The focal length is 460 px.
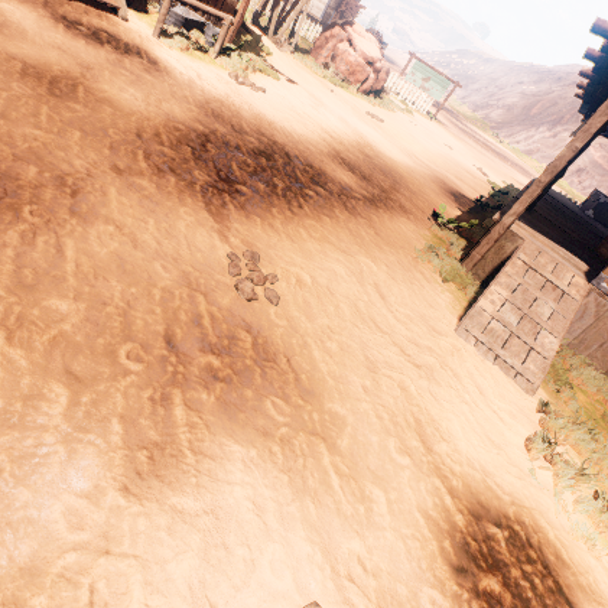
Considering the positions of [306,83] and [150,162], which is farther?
[306,83]

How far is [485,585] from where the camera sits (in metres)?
2.92

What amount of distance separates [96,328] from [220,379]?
2.74 feet

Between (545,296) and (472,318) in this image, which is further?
(545,296)

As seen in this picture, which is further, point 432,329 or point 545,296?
point 545,296

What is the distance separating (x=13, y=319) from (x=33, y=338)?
0.53 ft

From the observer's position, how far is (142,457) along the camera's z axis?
234 centimetres

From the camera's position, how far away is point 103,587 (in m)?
1.88

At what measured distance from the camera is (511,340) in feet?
18.7

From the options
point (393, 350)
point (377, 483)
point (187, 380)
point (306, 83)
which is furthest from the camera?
point (306, 83)

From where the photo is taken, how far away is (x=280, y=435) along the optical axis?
2.95 metres

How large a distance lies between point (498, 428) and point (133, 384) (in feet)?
11.1

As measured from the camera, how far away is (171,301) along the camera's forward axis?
335cm

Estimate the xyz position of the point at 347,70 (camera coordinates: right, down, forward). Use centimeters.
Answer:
(166, -910, 1760)

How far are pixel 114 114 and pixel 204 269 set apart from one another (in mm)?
2717

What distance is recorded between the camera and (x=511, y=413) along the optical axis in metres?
4.79

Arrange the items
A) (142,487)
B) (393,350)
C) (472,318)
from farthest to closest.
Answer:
1. (472,318)
2. (393,350)
3. (142,487)

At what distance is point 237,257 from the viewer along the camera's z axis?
4.20 metres

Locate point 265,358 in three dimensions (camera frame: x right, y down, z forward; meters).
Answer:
(-0.29, 0.40, 3.42)

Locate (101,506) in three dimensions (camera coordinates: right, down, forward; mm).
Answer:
(-911, 905, 2091)

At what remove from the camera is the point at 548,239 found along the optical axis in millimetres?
7969

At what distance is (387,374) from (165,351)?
2033 mm

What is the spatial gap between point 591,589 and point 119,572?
10.8ft
